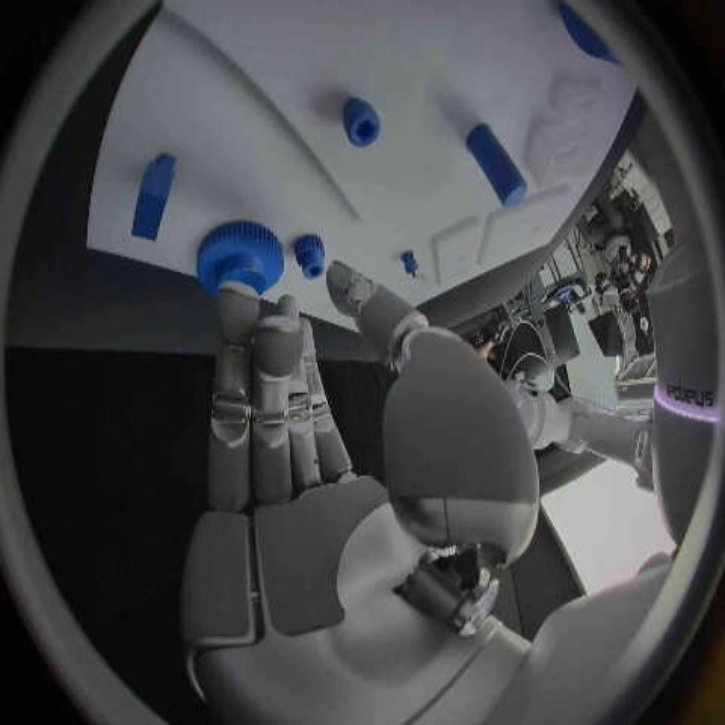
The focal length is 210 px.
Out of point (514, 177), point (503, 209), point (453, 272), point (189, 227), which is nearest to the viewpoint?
point (514, 177)

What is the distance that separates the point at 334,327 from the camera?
0.324 m

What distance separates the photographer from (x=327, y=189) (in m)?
0.103

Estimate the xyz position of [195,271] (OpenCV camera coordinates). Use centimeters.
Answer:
(-11.8, -5.3, 11.6)

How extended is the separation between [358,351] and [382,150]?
46.4 centimetres

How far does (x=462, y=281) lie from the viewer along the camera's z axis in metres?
0.301

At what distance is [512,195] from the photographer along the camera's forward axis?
0.226 feet

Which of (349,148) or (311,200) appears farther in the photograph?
(311,200)

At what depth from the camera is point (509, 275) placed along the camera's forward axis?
353 millimetres

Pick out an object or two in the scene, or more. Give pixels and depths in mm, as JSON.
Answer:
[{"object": "ridged blue gear", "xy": [240, 257], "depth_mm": 107}]

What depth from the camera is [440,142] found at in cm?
8.0

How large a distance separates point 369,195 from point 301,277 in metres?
0.091

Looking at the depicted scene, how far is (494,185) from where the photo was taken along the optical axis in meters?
0.073

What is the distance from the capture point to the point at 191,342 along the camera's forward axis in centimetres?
20.3

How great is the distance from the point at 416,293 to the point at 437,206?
0.164m

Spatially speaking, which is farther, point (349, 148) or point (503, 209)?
point (503, 209)

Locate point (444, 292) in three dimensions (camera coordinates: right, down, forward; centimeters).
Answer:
(15.7, -9.9, 33.8)

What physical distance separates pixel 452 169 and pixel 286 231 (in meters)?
0.115
